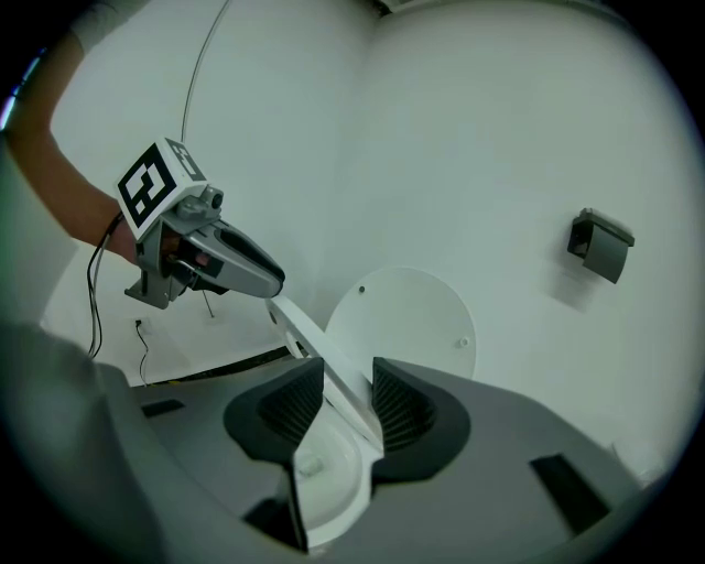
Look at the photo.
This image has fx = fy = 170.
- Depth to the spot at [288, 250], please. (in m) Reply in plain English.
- The spot at [288, 250] appears at a camera distance of 0.821 meters.
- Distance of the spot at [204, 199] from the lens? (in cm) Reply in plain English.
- From where the picture was taken, the spot at [204, 199] is about 13.2 centimeters away.
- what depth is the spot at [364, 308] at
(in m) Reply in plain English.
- The z-distance from the camera to the spot at [364, 308] is 0.410 meters.
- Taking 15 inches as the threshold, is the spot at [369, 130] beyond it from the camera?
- Yep
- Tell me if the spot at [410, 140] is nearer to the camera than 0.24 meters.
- Nope
